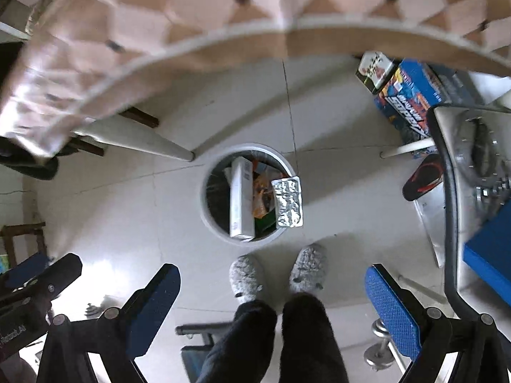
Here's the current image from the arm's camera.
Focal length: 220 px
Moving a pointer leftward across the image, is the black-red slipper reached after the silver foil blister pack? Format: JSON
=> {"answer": "no"}
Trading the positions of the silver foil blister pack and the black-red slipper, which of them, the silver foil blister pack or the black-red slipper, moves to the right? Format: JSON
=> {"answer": "the silver foil blister pack"}
